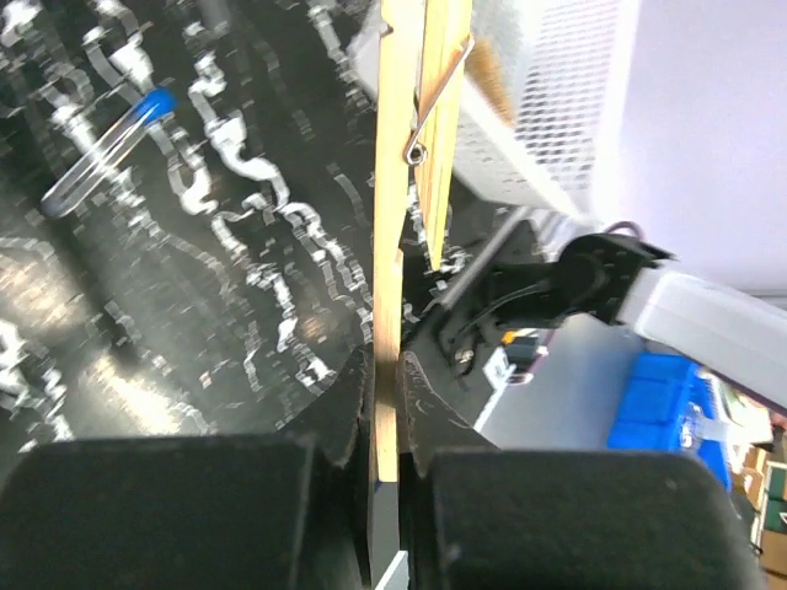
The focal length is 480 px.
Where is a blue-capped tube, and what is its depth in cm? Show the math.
Position in the image: (121, 138)
Edge pixels: (47, 216), (170, 93)
Apparent span = √((170 - 47)² + (216 - 93)²) = 174 px
True span ≈ 9.1 cm
Distance = focal length × true span / apparent span = 480 × 9.1 / 174 = 25.1 cm
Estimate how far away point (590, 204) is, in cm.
41.5
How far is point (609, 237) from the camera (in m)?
0.382
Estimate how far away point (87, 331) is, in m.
0.241
